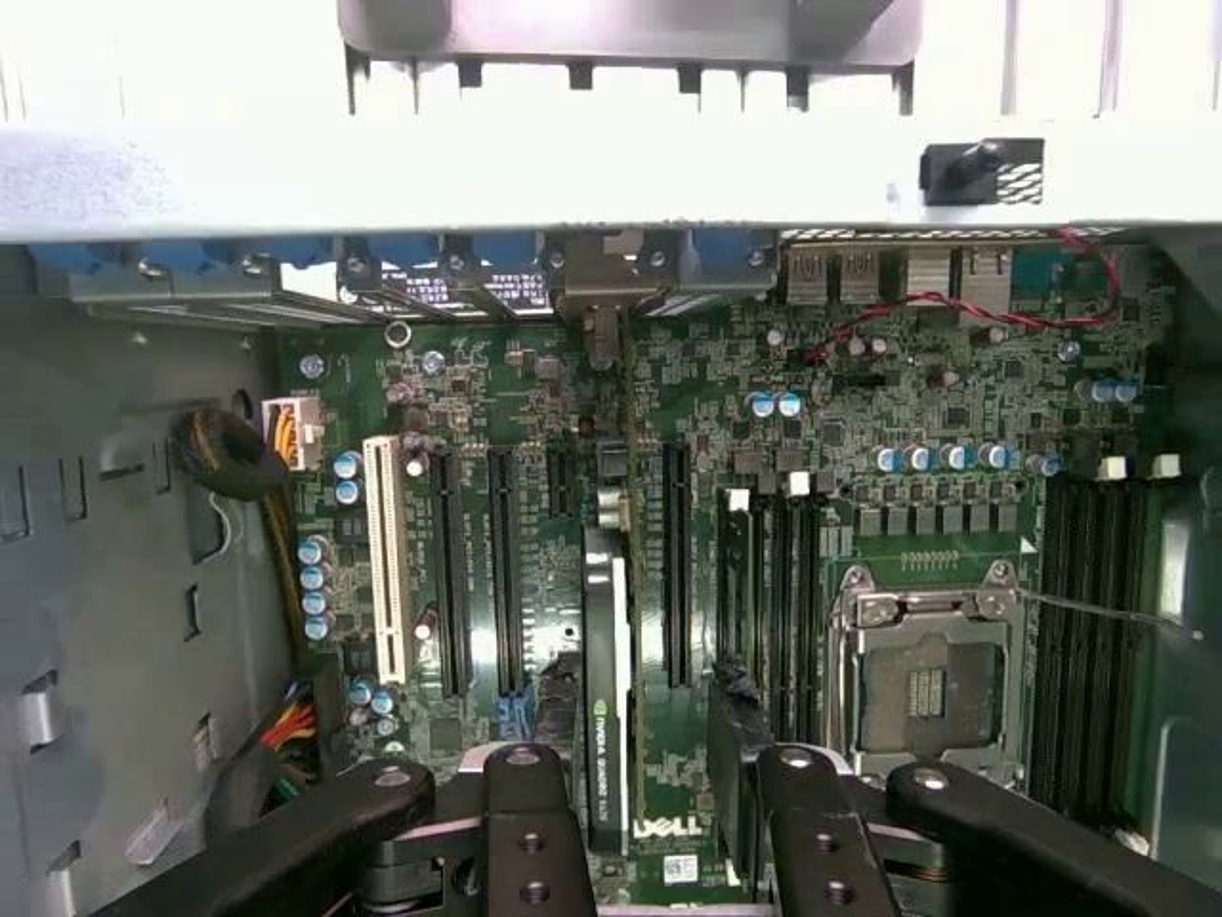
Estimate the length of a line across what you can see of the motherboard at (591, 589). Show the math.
Actual size ≈ 27.4 cm
Opposite edges: (306, 617), (1045, 546)
Size in pixels = sqrt((1045 - 306)^2 + (617 - 546)^2) = 742 px
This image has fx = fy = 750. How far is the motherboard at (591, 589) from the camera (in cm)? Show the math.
Depth = focal length * actual size / size in pixels = 750 * 27.4 / 742 = 27.7 cm
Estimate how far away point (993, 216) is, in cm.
11.7
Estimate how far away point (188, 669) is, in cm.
20.7
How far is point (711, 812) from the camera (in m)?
0.290
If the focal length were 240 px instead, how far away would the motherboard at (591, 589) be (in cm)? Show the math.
Depth = focal length * actual size / size in pixels = 240 * 27.4 / 742 = 8.9 cm
